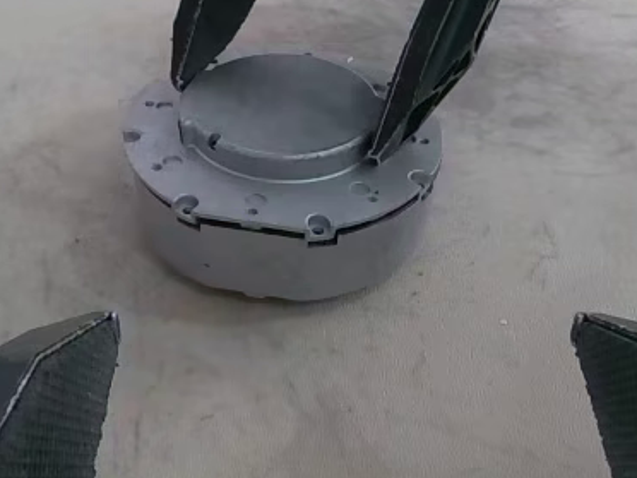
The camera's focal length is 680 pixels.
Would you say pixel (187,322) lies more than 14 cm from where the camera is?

yes

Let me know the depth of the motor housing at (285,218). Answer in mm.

170 mm

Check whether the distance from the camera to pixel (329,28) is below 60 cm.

yes

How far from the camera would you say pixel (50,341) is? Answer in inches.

3.2 in

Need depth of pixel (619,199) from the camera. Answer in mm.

232 mm

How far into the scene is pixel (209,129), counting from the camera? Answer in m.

0.187 m

